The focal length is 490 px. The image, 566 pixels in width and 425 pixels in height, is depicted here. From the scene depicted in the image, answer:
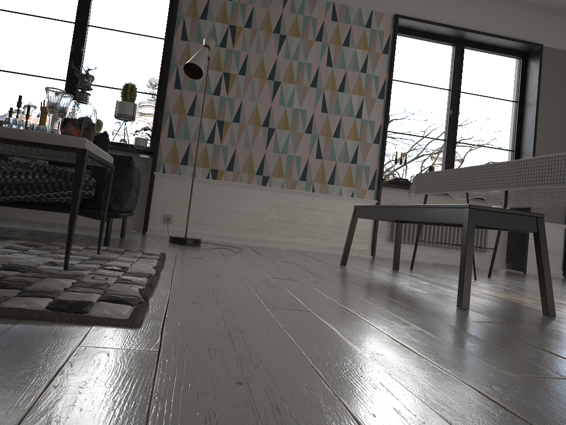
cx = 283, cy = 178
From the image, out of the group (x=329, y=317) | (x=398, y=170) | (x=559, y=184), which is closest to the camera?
(x=329, y=317)

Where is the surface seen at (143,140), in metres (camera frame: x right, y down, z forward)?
(-1.34, -0.37, 4.68)

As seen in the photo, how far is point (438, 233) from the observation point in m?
5.50

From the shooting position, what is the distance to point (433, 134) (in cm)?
3917

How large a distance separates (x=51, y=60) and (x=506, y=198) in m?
35.7

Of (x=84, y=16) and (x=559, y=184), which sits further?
(x=84, y=16)

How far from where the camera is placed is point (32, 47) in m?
33.6

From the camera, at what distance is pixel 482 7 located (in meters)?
5.53

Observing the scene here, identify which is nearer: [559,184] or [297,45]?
[559,184]

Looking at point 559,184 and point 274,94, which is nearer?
point 559,184

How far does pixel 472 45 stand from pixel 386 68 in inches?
49.0

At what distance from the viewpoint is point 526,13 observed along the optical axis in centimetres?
564

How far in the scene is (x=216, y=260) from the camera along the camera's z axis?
2.96m

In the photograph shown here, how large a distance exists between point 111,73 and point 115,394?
36666 mm

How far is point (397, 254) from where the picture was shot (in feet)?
12.3

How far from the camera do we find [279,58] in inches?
198

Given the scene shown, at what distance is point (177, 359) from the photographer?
37.1 inches

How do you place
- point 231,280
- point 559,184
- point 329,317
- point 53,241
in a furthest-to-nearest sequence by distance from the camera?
point 53,241
point 559,184
point 231,280
point 329,317

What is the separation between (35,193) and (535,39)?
5448 mm

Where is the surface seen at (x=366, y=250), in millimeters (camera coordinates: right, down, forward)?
(864, 746, 5076)

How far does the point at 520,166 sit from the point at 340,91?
104 inches

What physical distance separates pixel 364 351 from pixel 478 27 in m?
5.20

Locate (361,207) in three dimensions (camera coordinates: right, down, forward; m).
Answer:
(0.57, 0.21, 3.53)
